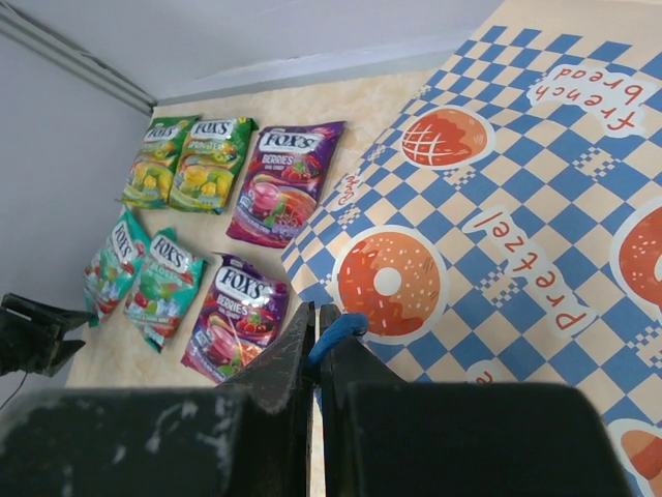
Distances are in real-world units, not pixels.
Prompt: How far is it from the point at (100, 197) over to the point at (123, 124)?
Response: Straight line: 14.8 cm.

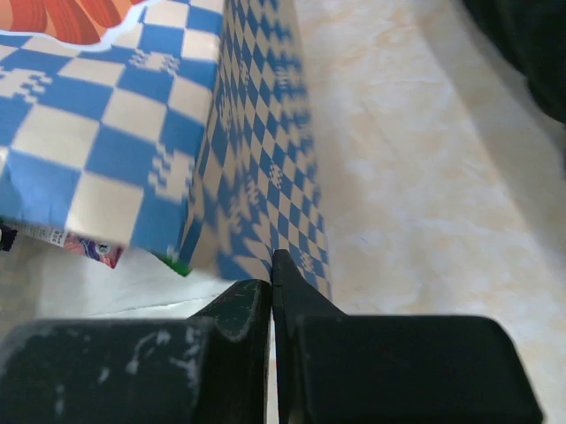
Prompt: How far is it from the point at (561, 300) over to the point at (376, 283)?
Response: Straight line: 10.8 cm.

